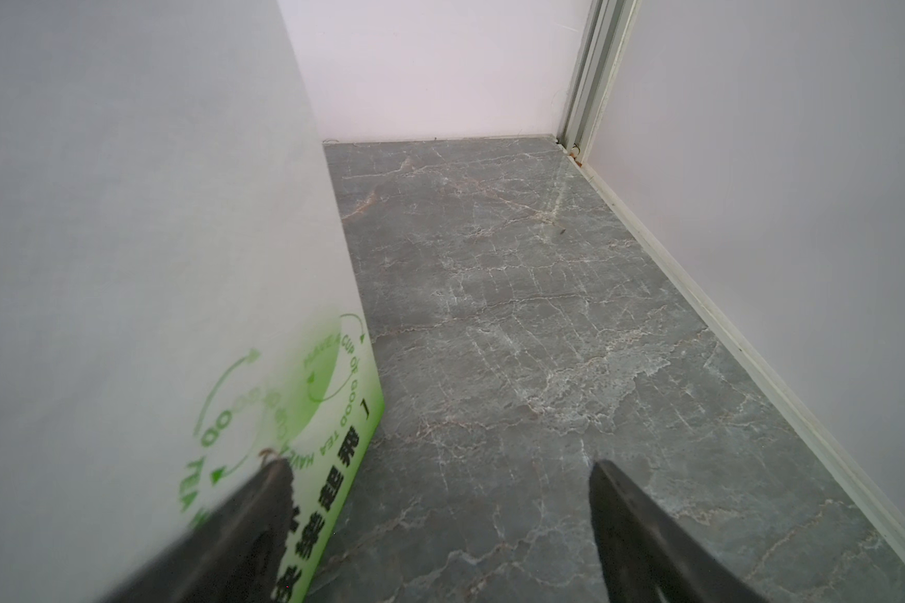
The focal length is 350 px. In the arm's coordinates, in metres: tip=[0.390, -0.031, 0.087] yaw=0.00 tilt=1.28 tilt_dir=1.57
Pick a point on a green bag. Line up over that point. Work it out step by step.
Green bag: at (98, 253)
Going straight down, the gripper lands at: (436, 553)
Offset right in the picture: about -0.052 m
Offset up in the picture: about 0.007 m
Picture right, in the arm's axes = (cos(yaw), sin(yaw)) = (cos(0.00), sin(0.00)) = (1.000, 0.000)
Picture up, in the arm's axes = (-sin(yaw), cos(yaw)) = (0.000, 1.000)
Move = offset right * picture right + offset up * picture up = -0.052 * (1.000, 0.000) + 0.007 * (0.000, 1.000) = (-0.052, 0.007) m
New position = tip + move = (0.390, -0.031) + (-0.052, 0.007) = (0.338, -0.024) m
Length of the move = sqrt((-0.052)^2 + 0.007^2) = 0.052 m
Lined up before moving (within 0.02 m)? 0.052 >= 0.02, so no
